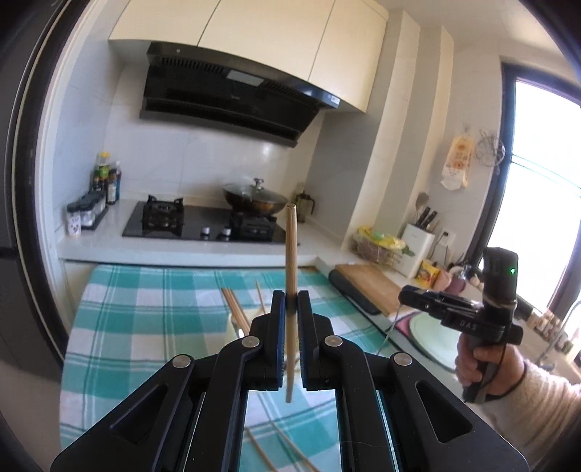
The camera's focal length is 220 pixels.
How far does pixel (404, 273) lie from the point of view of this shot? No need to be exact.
Pixel (404, 273) sits 40 inches from the camera.
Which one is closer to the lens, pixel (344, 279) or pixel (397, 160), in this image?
Comparing pixel (344, 279) with pixel (397, 160), the nearer to the camera is pixel (344, 279).
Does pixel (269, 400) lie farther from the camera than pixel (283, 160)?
no
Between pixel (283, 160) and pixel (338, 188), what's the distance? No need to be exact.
A straight line from pixel (283, 160) to pixel (338, 188) would be 16 inches long.
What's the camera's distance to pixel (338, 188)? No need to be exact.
Pixel (338, 188) lies at roughly 47 inches from the camera.
